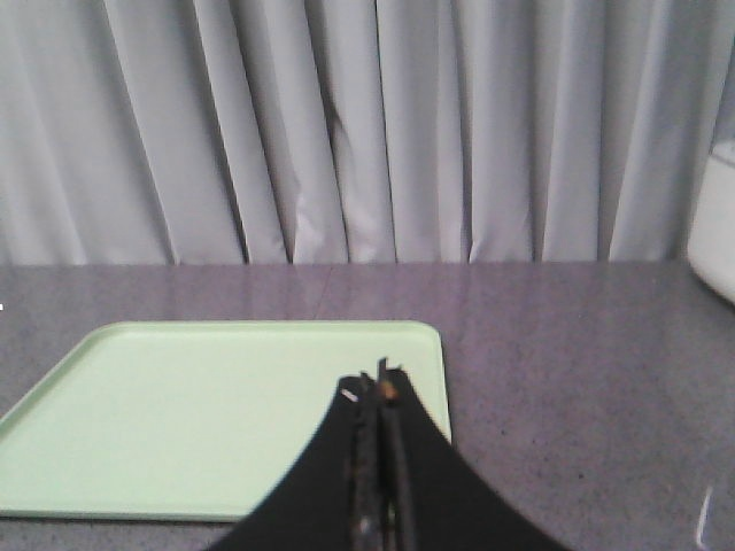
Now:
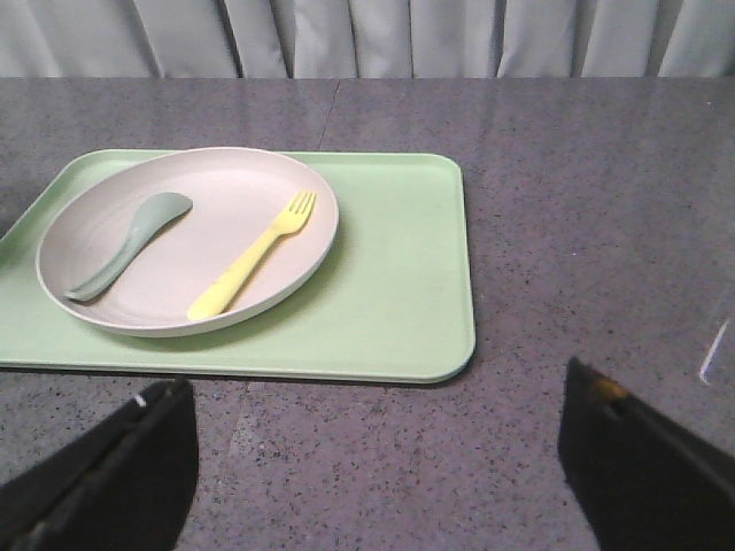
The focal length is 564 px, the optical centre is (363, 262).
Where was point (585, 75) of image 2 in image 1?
[545, 259]
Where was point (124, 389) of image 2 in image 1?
[125, 537]
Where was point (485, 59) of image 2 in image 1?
[458, 247]
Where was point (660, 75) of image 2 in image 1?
[610, 259]
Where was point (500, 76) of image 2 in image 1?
[471, 260]
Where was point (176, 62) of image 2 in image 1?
[190, 251]
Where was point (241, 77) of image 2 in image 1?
[247, 263]
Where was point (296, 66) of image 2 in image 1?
[296, 254]
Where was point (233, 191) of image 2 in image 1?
[236, 356]
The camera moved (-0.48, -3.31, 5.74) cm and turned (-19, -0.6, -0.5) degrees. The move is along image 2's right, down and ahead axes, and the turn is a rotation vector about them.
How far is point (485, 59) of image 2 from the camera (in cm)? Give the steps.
Same point in image 1: (458, 247)
Lens distortion: small
Corrected for the turn = (458, 247) rotated by (19, 0.6, 0.5) degrees = (472, 52)
Shift in x = 472 - 485 = -13 px
Pixels from centre = 472 - 363 = 109 px
Depth = (focal length · move right - pixels from centre · move ahead) / shift = (564 · (-0.48) - 109 · 5.74) / (-13) = (-270.72 - 625.66) / (-13) = -896.38 / (-13) = 69.0 cm
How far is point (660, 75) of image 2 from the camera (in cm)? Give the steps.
Same point in image 1: (610, 259)
Lens distortion: small
Corrected for the turn = (610, 259) rotated by (19, 0.6, 0.5) degrees = (633, 66)
Shift in x = 633 - 660 = -27 px
Pixels from centre = 633 - 363 = 270 px
Depth = (focal length · move right - pixels from centre · move ahead) / shift = (564 · (-0.48) - 270 · 5.74) / (-27) = (-270.72 - 1549.8) / (-27) = -1820.52 / (-27) = 67.4 cm
